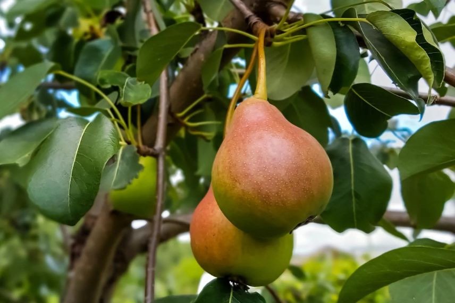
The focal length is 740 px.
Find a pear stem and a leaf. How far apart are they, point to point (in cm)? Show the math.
Pear stem: at (239, 89), depth ~ 49.3 cm
Leaf: at (72, 168), depth ~ 44.4 cm
Gap across the image ~ 11.4 cm
Depth gap = 49.3 - 44.4 = 4.9 cm
Total distance = sqrt(gap across the image**2 + depth gap**2) = sqrt(11.4**2 + 4.9**2) = 12.4 cm
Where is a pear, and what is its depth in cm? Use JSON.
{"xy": [270, 171], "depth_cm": 40.6}
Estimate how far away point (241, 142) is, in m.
0.42
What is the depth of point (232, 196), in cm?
40.9
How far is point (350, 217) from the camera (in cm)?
54.3
